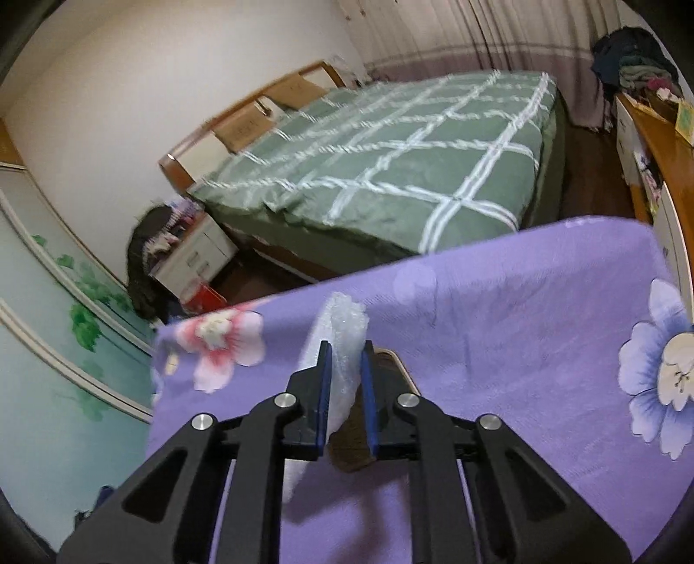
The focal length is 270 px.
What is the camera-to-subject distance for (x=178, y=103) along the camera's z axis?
143.8 cm

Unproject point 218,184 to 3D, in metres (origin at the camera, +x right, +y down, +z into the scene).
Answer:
(-0.841, -0.663, 1.548)

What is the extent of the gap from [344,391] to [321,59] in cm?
305.3

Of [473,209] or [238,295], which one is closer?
[473,209]

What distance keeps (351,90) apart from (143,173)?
189.8 cm

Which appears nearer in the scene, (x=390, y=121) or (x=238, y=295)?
(x=390, y=121)

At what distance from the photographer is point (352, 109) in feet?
5.09

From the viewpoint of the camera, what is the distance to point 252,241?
141.9 centimetres

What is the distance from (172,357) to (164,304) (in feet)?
5.34

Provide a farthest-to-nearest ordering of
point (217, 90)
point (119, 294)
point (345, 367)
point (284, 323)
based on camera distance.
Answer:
1. point (217, 90)
2. point (119, 294)
3. point (284, 323)
4. point (345, 367)

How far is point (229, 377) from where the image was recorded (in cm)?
25.2

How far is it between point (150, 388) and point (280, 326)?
1.28 metres

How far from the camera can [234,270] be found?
1891mm

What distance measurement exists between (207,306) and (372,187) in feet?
4.51

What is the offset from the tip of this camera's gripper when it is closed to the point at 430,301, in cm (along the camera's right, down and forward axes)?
(6.2, -2.3, 6.0)

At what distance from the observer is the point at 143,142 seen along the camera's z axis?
138.3 cm

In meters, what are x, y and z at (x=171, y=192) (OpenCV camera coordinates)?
(-1.366, -0.718, 1.686)

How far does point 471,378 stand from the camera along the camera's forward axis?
155mm

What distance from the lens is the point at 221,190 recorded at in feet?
4.80

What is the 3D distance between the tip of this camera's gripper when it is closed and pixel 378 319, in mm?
79

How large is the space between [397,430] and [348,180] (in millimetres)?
814

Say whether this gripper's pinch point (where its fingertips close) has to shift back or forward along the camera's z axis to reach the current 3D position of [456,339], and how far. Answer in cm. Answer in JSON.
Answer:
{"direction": "forward", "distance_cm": 4.3}

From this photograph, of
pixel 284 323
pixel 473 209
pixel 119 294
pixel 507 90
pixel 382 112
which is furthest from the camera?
pixel 119 294

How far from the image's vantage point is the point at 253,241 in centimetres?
138.8

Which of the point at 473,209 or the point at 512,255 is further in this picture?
the point at 473,209

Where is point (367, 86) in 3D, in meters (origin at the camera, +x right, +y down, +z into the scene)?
(0.219, -1.912, 2.073)

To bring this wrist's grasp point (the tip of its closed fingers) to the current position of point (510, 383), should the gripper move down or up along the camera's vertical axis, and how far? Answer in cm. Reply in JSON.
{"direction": "down", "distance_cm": 2.8}
